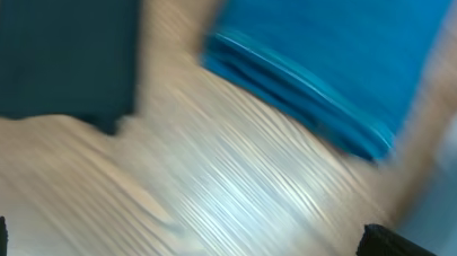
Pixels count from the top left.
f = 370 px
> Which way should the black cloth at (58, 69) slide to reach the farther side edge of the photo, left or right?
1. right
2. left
1.
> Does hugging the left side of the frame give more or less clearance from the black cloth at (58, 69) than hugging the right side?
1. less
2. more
1.
